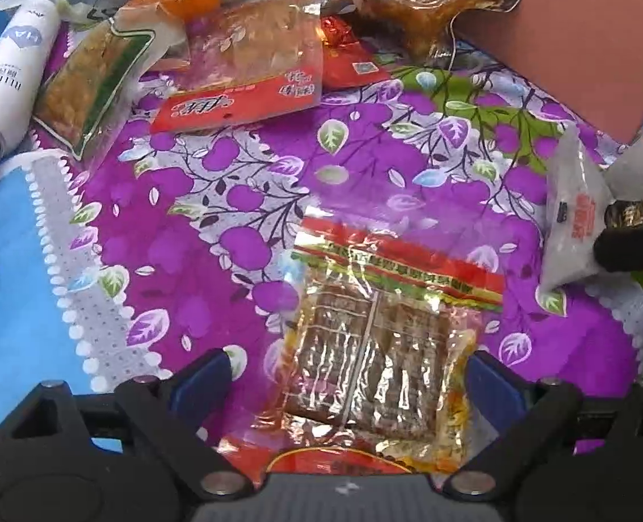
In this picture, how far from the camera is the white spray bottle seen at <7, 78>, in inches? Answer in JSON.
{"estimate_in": 8.9}
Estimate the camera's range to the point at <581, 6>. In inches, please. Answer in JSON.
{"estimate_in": 7.9}
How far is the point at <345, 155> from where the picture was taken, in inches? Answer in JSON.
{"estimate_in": 9.0}
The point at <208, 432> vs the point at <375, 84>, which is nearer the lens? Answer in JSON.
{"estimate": "point at <208, 432>"}
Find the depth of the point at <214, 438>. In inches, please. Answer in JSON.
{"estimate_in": 5.6}
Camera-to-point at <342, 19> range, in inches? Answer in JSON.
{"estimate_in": 11.5}
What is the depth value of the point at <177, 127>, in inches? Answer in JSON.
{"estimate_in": 9.4}
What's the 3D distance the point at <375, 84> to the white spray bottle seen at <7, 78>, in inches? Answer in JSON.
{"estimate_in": 10.6}
